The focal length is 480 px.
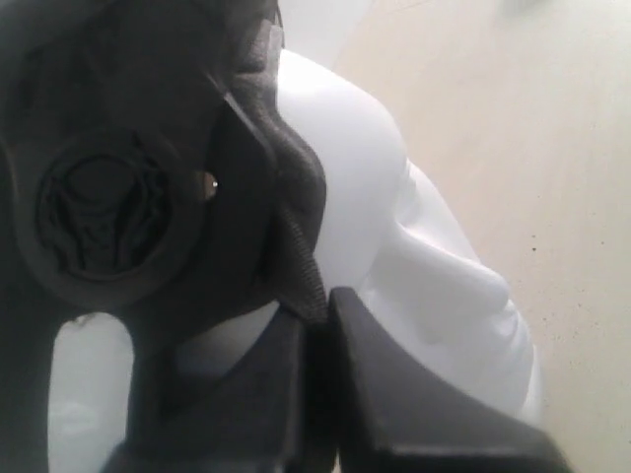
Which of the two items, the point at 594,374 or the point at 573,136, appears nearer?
the point at 594,374

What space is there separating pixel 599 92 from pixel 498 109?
10.5 cm

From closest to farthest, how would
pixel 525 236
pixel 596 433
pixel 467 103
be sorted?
pixel 596 433, pixel 525 236, pixel 467 103

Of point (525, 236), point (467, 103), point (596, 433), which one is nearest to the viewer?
point (596, 433)

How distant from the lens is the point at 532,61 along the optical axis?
597 millimetres

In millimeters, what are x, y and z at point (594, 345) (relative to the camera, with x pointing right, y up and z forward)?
(210, -98, 368)

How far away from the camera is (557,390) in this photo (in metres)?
0.363

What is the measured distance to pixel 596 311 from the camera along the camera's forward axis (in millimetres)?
382

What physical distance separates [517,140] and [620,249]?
176mm

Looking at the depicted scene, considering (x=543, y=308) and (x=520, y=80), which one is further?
(x=520, y=80)

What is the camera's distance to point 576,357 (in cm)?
37.0

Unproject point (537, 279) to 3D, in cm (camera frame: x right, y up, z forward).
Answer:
(19.5, -5.6, 42.5)

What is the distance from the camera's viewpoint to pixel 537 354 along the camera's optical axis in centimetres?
38.7

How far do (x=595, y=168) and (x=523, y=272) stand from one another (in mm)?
124

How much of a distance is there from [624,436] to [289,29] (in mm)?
715

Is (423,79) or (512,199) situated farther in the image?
(423,79)

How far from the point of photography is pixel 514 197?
492 mm

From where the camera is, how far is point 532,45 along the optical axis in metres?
0.614

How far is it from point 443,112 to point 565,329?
1.099 ft

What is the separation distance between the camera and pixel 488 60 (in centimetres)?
64.7

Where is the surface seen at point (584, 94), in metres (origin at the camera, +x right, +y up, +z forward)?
(0.286, 0.128, 0.519)

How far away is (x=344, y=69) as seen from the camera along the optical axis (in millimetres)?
864

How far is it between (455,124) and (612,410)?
1.208 ft
